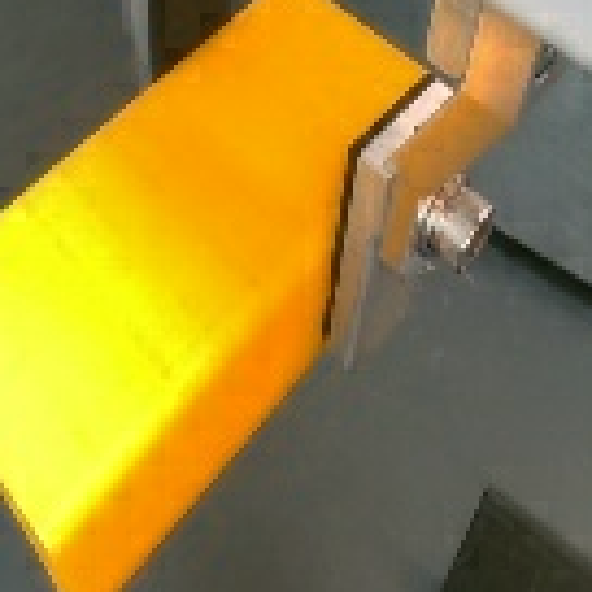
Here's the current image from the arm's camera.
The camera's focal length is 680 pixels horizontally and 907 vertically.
From this vantage point, how far off is pixel column 50, row 441 (cm)? Answer: approximately 10.1 centimetres
Could you estimate how far pixel column 489, row 407 is from the camera (cm)? Answer: approximately 31.0 centimetres
Which one is deeper in the image, pixel column 454, row 555 or pixel column 319, row 189? Answer: pixel column 454, row 555
From the camera's viewpoint, is pixel column 2, row 280 closer in than pixel column 280, row 63? Return a boolean. Answer: true
